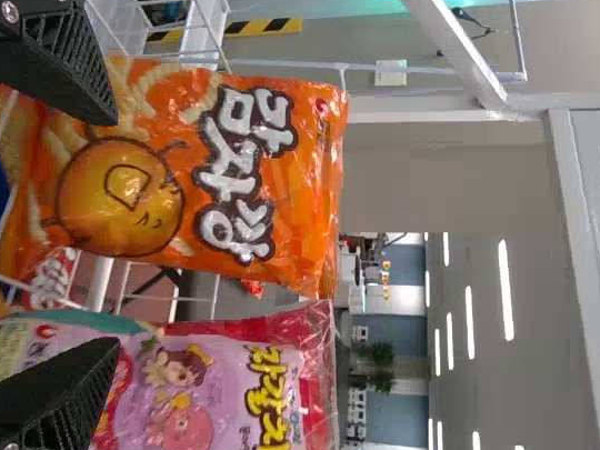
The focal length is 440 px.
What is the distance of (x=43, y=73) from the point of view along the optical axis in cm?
12.2

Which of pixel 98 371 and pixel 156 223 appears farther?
pixel 156 223

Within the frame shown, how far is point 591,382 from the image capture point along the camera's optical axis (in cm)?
25.9

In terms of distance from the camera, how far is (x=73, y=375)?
4.81 inches

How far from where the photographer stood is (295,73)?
1.740 meters

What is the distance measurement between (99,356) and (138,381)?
9.8 cm

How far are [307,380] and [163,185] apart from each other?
150 millimetres

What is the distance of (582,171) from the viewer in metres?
0.310

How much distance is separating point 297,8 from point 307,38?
16.1 centimetres

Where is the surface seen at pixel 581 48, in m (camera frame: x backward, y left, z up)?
(-1.616, -1.029, 0.648)

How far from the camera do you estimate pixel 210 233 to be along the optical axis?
0.281 metres

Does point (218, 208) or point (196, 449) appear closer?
point (196, 449)

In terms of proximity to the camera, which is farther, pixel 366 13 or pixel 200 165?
pixel 366 13

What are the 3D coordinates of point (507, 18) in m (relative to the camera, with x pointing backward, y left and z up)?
(-1.617, -0.759, 0.761)

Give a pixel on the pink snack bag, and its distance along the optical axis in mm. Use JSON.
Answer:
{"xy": [185, 409], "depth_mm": 222}

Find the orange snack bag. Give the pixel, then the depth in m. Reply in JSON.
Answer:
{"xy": [242, 188], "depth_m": 0.285}

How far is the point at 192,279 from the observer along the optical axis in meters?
0.974

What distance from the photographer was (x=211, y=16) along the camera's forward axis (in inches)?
67.65

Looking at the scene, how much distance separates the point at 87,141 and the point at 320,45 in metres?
1.729
